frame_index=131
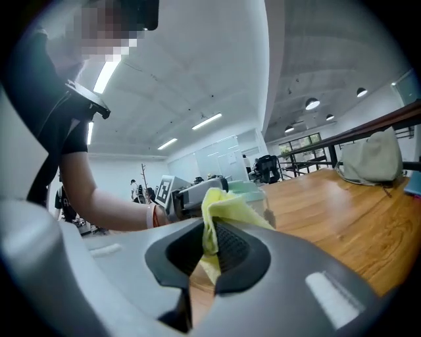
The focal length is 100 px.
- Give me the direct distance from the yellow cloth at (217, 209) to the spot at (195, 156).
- about 16.0 ft
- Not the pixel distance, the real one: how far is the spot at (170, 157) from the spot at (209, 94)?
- about 13.1 ft
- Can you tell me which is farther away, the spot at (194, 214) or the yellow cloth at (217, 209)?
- the spot at (194, 214)
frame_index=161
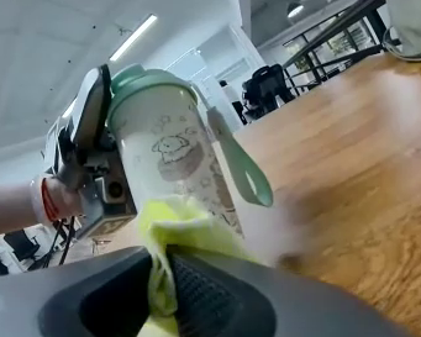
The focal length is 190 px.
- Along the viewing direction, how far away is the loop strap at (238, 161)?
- about 0.6 ft
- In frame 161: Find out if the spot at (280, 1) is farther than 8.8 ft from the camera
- yes
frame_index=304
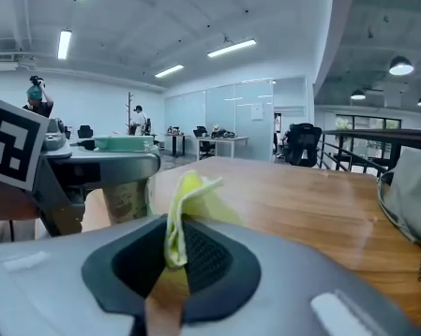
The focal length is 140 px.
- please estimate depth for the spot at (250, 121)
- about 13.1 ft
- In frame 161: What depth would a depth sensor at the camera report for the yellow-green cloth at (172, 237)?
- about 0.3 ft
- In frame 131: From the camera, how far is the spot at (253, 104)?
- about 11.5 ft
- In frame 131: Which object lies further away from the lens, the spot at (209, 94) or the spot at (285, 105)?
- the spot at (285, 105)
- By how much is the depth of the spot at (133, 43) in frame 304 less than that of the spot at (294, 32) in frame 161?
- 7.6 ft
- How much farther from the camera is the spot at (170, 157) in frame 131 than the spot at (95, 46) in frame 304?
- 10.6 ft
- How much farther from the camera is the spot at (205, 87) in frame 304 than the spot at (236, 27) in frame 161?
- 3.3 ft
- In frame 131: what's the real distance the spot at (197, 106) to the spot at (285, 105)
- about 13.7 ft
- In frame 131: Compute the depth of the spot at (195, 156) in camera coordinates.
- about 16.0 ft
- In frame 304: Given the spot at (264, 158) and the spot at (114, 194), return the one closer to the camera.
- the spot at (114, 194)
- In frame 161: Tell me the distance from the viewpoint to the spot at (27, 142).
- about 10.8 ft
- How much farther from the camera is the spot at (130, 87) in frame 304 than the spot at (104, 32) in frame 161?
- 4.0 ft
